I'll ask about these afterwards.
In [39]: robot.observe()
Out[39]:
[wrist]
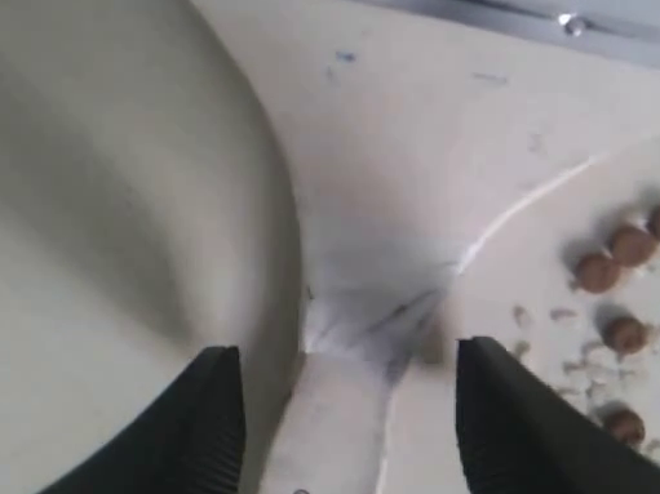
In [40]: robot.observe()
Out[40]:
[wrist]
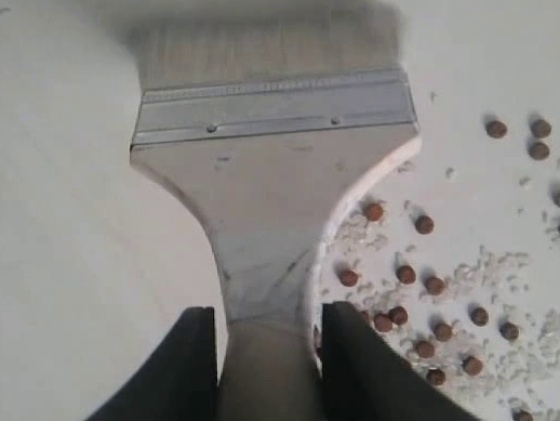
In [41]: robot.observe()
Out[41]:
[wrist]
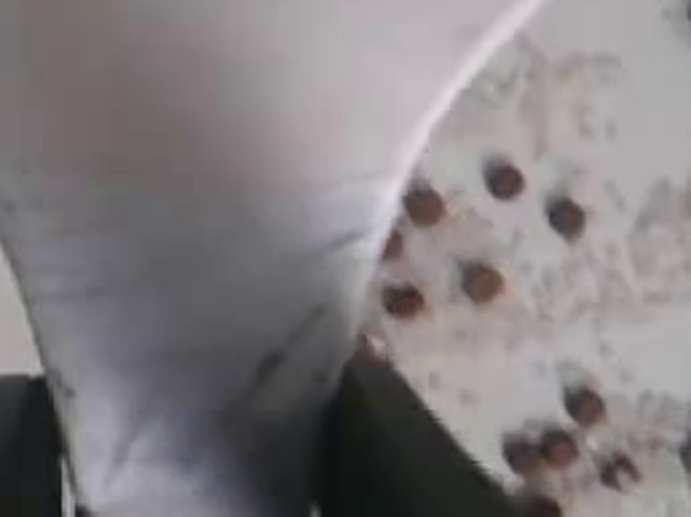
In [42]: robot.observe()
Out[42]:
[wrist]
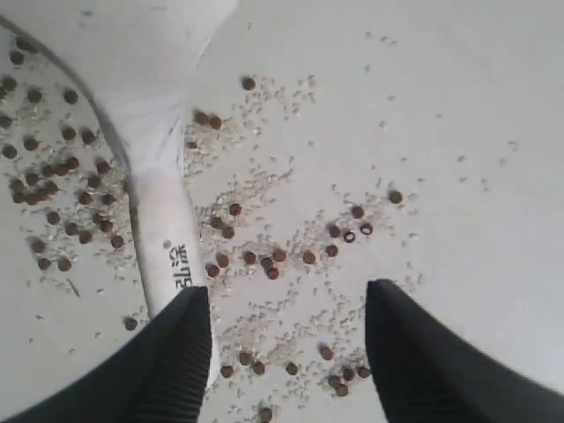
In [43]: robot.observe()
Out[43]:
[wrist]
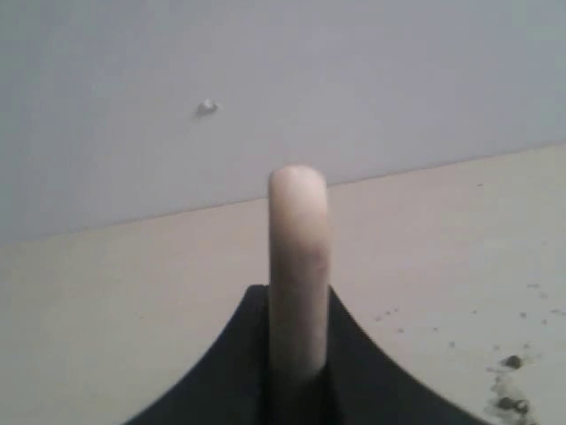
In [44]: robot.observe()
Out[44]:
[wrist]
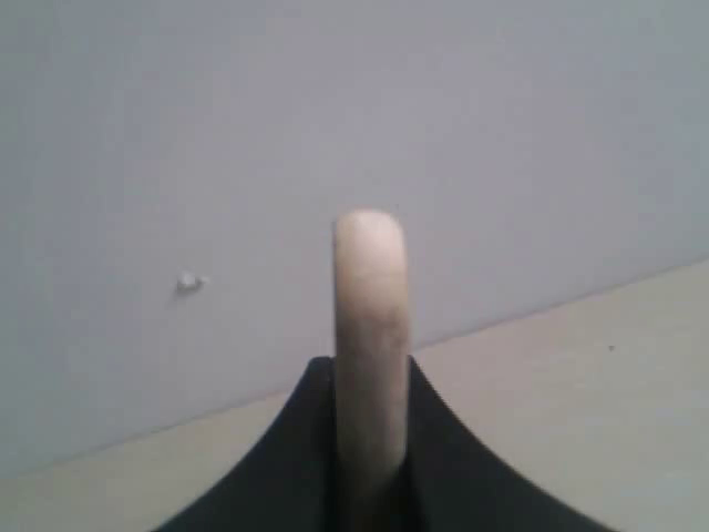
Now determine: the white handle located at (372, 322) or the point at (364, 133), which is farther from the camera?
I'd go with the point at (364, 133).
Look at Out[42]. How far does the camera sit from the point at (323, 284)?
Around 28.3 centimeters.
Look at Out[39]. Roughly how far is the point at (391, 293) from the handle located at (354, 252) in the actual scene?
I'd say 1.0 centimeters.
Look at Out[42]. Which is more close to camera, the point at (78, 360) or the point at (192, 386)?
That would be the point at (192, 386).
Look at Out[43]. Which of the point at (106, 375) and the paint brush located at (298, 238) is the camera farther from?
The point at (106, 375) is the more distant one.
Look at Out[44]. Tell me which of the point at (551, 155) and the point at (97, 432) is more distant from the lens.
The point at (97, 432) sits farther back.
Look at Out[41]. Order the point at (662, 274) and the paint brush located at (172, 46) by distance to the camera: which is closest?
It's the paint brush located at (172, 46).
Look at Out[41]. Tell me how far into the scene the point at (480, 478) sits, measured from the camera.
About 10.0 centimeters from the camera.
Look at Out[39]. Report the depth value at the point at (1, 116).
Depth: 12.9 centimeters.
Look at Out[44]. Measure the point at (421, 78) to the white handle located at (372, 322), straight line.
roughly 30.1 centimeters
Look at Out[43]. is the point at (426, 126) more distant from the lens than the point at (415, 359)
yes
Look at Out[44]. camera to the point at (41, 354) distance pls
47.1 centimeters from the camera.
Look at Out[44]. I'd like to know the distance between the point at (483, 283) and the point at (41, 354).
Somewhere around 37.5 centimeters.
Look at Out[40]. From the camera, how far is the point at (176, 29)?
Maybe 21.4 centimeters.
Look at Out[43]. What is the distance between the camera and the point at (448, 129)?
Depth: 49.9 centimeters.
